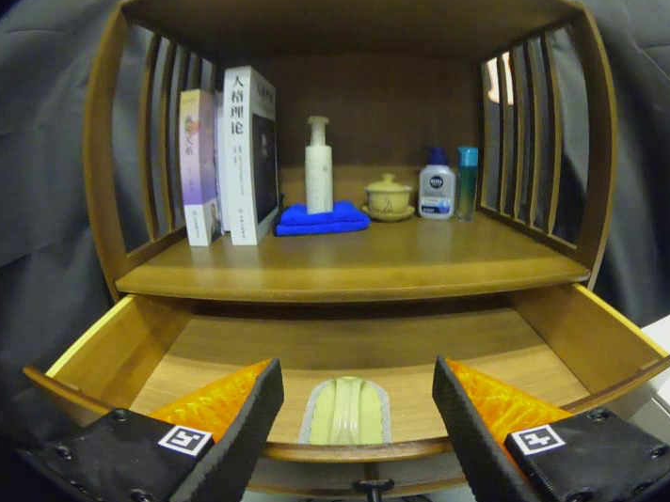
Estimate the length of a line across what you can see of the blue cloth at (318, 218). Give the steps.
Actual size: about 12.1 cm
Edge pixels: (279, 222), (364, 215)
Size in the image = sqrt((364 - 279)^2 + (222 - 215)^2) = 85 px
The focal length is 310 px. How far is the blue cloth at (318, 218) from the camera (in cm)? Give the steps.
Depth = focal length * actual size / size in the image = 310 * 12.1 / 85 = 44.1 cm
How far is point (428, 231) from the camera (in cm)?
43.9
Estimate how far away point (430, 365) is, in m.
0.31
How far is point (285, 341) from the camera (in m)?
0.35
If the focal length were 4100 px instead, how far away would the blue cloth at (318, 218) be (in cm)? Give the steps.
Depth = focal length * actual size / size in the image = 4100 * 12.1 / 85 = 583.6 cm
